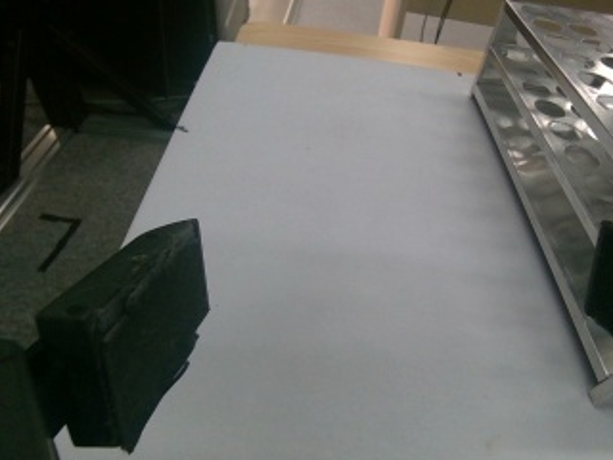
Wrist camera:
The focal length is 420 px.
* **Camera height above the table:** 16 cm.
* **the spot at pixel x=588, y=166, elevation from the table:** 5 cm.
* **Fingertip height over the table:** 7 cm.
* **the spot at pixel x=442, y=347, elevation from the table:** 0 cm.
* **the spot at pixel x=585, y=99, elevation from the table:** 7 cm.
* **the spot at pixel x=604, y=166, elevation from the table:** 5 cm.
